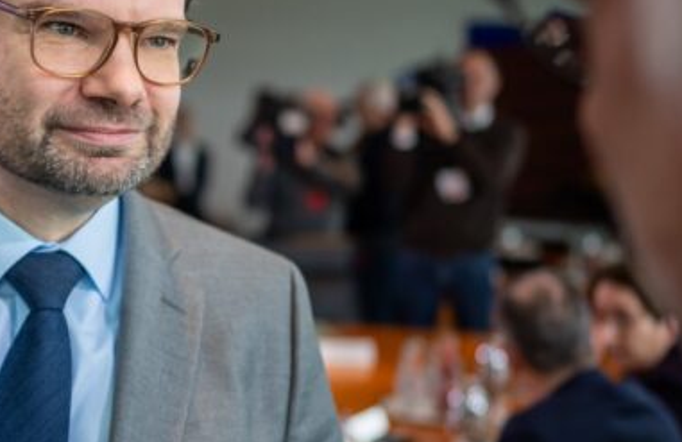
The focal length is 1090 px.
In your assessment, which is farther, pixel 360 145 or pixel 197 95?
pixel 197 95

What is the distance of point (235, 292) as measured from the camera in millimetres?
1189

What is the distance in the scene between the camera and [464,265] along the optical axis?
16.7ft

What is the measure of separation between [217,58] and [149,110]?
416 inches

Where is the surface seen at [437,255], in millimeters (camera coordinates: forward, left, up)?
(5132, -447, -159)

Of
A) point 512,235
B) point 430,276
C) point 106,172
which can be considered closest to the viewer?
point 106,172

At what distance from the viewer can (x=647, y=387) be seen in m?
2.59

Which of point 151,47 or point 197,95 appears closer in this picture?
point 151,47

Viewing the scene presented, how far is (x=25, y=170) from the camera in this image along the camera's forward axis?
1066 millimetres

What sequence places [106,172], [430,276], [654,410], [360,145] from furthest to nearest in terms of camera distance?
1. [360,145]
2. [430,276]
3. [654,410]
4. [106,172]

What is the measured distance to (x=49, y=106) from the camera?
41.3 inches

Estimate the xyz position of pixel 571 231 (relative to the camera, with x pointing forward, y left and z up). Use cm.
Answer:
(1106, -228, -11)

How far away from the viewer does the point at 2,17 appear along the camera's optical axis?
1.07 meters

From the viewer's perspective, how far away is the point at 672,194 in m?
0.49

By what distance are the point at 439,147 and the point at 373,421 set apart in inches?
106

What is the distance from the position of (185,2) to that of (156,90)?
0.41 ft

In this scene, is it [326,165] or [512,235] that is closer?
[326,165]

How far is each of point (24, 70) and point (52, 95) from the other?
0.13 ft

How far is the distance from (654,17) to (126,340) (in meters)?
0.76

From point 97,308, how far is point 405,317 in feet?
13.6

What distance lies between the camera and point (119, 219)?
3.97 feet

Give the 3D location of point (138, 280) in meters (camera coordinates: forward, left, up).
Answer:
(1.14, 0.22, -0.06)

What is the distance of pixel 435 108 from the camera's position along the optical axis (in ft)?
17.3
